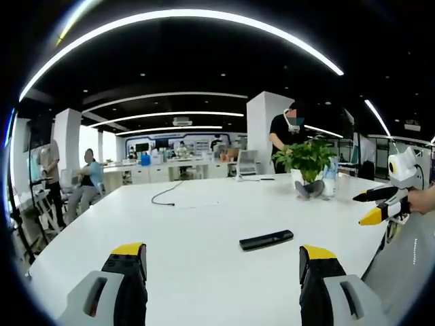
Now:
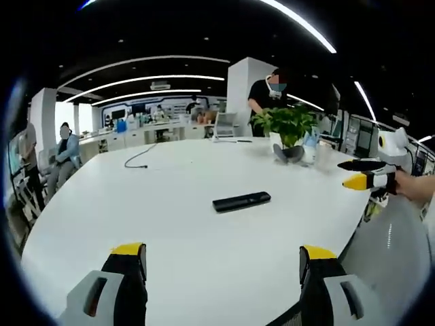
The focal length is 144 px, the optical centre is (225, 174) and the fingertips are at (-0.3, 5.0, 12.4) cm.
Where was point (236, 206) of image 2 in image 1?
[261, 245]
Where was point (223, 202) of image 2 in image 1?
[249, 241]
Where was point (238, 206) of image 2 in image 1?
[263, 245]
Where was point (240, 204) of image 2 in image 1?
[265, 243]
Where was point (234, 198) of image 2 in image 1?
[259, 237]
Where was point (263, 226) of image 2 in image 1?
[285, 262]
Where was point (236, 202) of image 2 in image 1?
[261, 240]
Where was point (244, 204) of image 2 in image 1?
[268, 242]
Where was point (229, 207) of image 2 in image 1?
[254, 246]
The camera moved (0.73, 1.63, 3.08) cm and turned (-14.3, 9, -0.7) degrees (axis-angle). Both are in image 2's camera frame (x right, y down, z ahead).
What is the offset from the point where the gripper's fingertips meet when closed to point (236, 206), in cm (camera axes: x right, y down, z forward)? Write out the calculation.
In image 1: (261, 245)
Lens distortion: too large to triangulate
Estimated depth ≈ 32.9 cm
Right of the camera ≈ 2.7 cm
Down from the camera ≈ 7.6 cm
From the fingertips = (right, down, depth) − fingertips = (2.7, 7.6, 32.9) − (-0.3, 5.0, 12.4) = (3.0, 2.6, 20.5) cm
Between the fingers? no
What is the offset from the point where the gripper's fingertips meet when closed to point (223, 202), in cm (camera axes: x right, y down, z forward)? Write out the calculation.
In image 1: (249, 241)
Lens distortion: small
With the camera's turn undone = (249, 241) rotated by (14.3, -9, 0.7) degrees = (225, 201)
Disparity in x = 225 − 223 = 2 px, too small to triangulate
Estimated depth ≈ 33.5 cm
Right of the camera ≈ -0.3 cm
Down from the camera ≈ 6.7 cm
From the fingertips = (right, down, depth) − fingertips = (-0.3, 6.7, 33.5) − (-0.3, 5.0, 12.4) = (0.0, 1.7, 21.1) cm
Between the fingers? no
